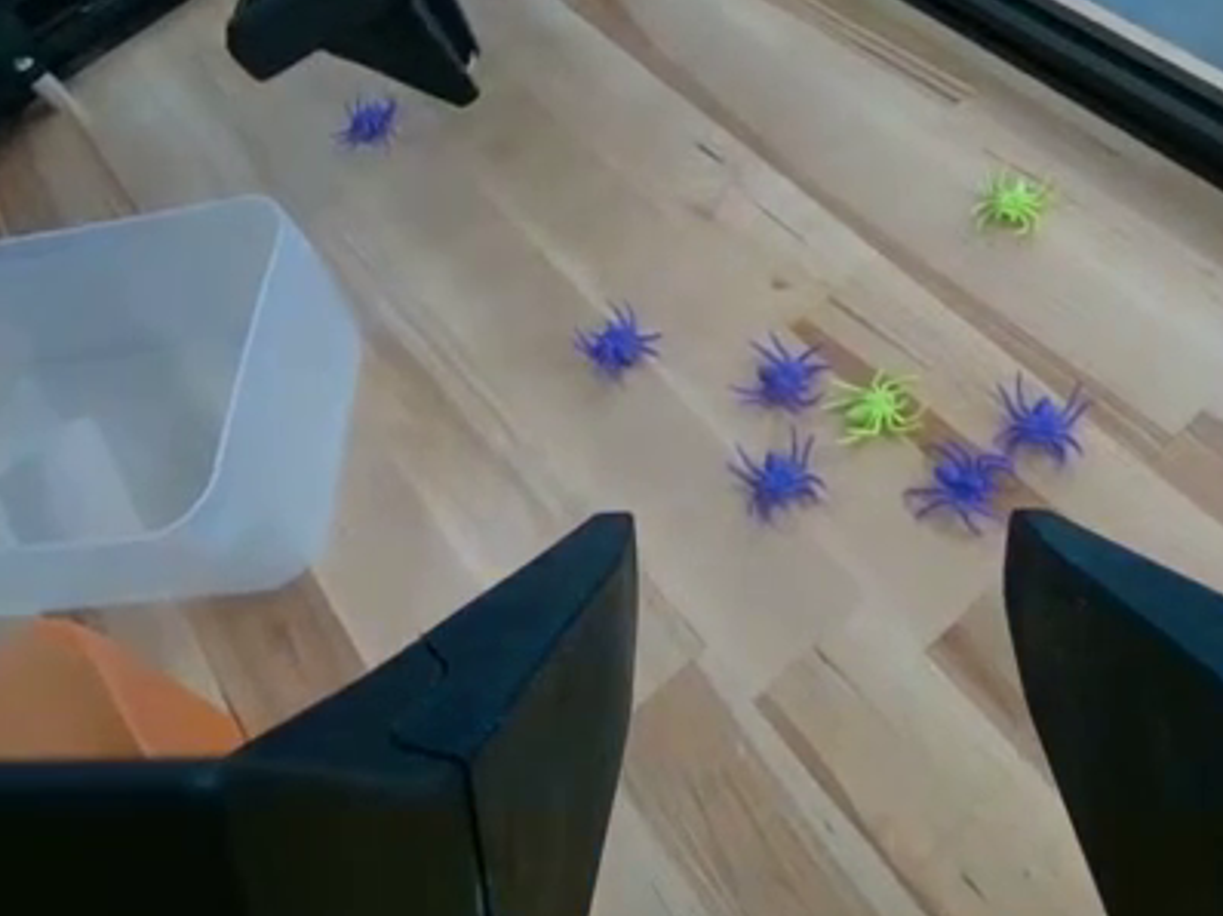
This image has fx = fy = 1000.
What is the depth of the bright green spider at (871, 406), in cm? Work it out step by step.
Real size ≈ 2.5 cm
Opposite edges: (838, 411), (914, 400)
Apparent size = √((914 - 838)² + (411 - 400)²) = 77 px
Depth = focal length · real size / apparent size = 1000 · 2.5 / 77 = 32.5 cm
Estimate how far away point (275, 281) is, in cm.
32.4
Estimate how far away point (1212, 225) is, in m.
0.33
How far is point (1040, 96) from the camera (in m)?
0.38
